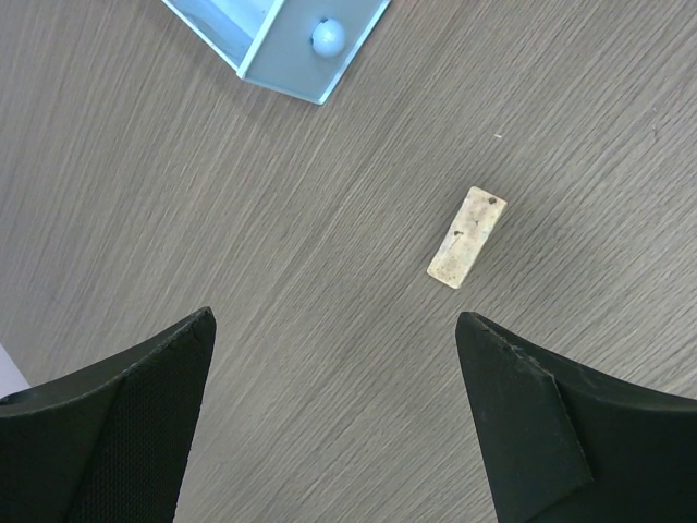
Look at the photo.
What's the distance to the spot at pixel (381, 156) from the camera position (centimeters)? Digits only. 26
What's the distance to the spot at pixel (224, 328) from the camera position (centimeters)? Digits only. 33
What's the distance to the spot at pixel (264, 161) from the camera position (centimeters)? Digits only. 29
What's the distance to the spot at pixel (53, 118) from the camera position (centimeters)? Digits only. 39
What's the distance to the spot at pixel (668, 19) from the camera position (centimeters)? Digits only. 19
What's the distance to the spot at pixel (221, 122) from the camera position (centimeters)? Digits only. 31
